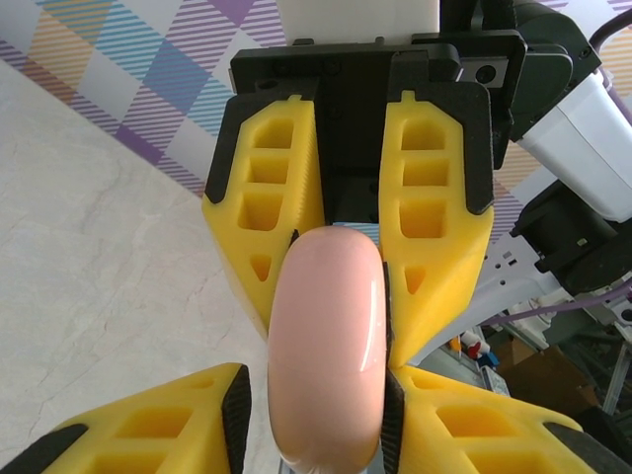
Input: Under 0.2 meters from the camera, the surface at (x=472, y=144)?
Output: yes
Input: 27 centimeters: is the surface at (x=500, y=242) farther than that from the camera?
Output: yes
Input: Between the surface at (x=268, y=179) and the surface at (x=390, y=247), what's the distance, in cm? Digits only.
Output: 3.9
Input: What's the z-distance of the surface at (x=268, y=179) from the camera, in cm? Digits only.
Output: 10.4
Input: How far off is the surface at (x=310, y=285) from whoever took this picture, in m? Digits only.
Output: 0.066
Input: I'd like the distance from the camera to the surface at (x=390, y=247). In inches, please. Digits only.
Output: 3.4
